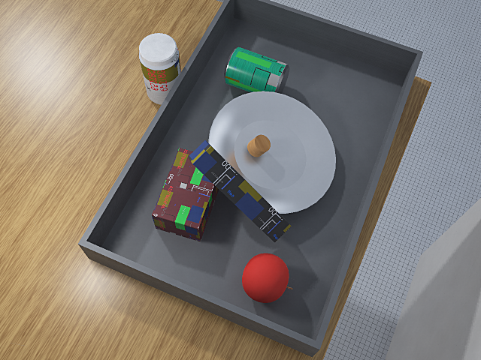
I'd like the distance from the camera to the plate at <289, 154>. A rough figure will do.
96 cm
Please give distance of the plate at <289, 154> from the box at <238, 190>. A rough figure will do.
18 cm
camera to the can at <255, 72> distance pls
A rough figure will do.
99 cm
